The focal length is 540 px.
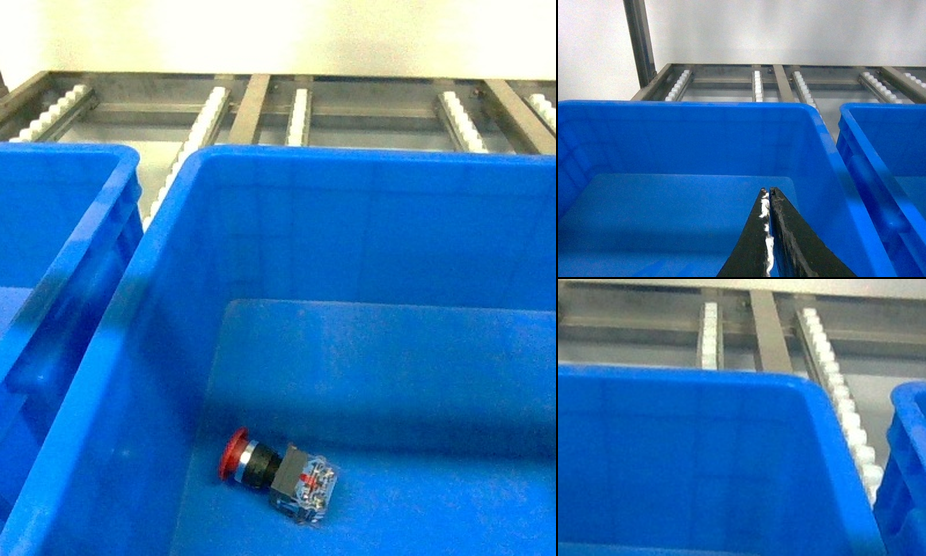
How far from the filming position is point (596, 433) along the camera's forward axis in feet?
1.250

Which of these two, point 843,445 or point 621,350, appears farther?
point 621,350

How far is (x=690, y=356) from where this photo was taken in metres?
1.027

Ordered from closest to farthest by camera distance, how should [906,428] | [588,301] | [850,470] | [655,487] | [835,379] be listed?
[850,470] < [906,428] < [655,487] < [835,379] < [588,301]

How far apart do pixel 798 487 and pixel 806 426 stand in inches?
1.65

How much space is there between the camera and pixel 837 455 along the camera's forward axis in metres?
0.312

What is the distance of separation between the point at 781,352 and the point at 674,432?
441 mm

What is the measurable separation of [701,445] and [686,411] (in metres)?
0.030

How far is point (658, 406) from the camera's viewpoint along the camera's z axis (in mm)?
374

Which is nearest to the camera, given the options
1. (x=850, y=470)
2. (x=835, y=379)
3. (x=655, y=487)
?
(x=850, y=470)

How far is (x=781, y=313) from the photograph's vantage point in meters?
1.006

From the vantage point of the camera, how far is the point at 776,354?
0.797 m

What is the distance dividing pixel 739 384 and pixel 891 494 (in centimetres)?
12.6

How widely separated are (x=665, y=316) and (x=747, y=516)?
0.653 m

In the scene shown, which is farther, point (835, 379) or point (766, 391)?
point (835, 379)

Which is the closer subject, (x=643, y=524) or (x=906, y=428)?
(x=906, y=428)

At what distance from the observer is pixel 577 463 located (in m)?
0.393

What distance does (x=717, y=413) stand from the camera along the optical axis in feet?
1.243

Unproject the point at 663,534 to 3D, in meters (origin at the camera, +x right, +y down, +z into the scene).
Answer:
(-0.064, 0.096, 0.433)

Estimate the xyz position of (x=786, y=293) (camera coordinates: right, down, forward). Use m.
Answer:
(0.076, -0.216, 1.015)

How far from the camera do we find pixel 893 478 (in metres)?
0.370

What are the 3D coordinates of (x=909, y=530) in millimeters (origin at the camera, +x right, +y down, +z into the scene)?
(92, 63, 305)

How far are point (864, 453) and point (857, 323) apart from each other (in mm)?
480
